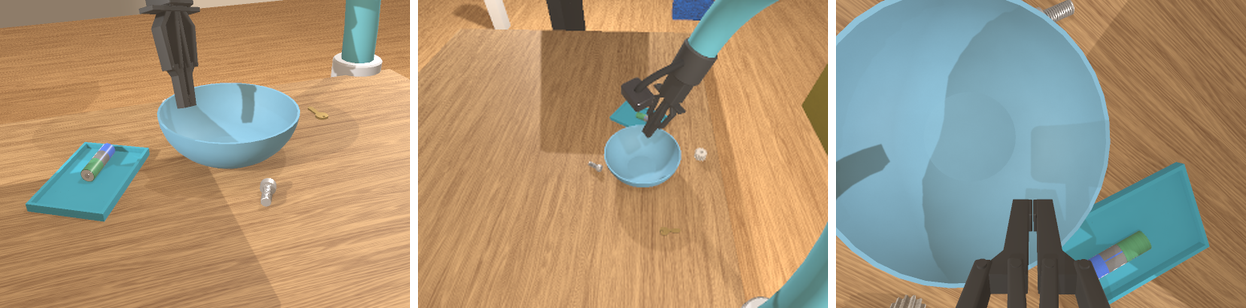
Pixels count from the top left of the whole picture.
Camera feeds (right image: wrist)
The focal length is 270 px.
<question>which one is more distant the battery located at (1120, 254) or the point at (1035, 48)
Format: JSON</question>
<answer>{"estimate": "battery located at (1120, 254)"}</answer>
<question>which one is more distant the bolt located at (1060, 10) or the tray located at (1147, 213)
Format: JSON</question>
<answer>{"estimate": "tray"}</answer>
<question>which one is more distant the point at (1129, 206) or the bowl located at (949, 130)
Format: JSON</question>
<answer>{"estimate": "point at (1129, 206)"}</answer>
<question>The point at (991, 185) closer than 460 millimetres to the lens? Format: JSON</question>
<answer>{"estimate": true}</answer>
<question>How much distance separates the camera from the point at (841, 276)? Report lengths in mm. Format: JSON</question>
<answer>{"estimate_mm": 213}</answer>
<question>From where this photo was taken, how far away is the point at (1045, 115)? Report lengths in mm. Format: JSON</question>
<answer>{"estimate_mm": 220}</answer>
